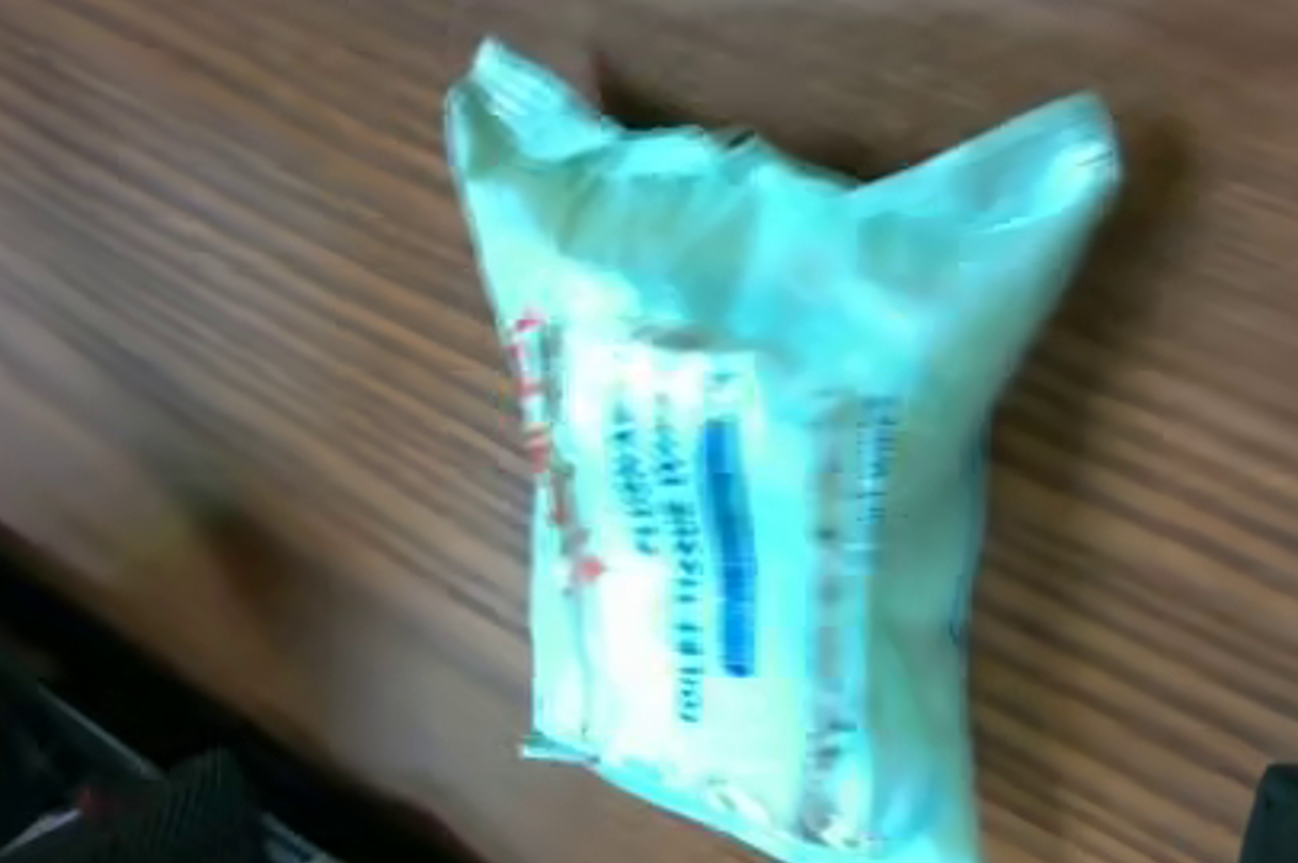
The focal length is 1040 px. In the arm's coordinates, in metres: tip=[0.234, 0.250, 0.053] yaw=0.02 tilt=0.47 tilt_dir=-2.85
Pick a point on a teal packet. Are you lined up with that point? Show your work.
Teal packet: at (772, 318)
Where the gripper would land: (860, 616)
Offset right in the picture ~ -0.014 m
Offset up in the picture ~ 0.032 m
Picture right, in the arm's axes = (cos(yaw), sin(yaw)) = (cos(0.02), sin(0.02)) = (1.000, 0.020)
Picture up, in the arm's axes = (-sin(yaw), cos(yaw)) = (-0.020, 1.000)
Move = offset right * picture right + offset up * picture up = -0.014 * (1.000, 0.020) + 0.032 * (-0.020, 1.000) = (-0.015, 0.032) m
New position = tip + move = (0.234, 0.250) + (-0.015, 0.032) = (0.219, 0.282) m
Distance to move = sqrt((-0.015)**2 + 0.032**2) = 0.035 m
Lined up (within 0.02 m)? 0.035 >= 0.02, so no
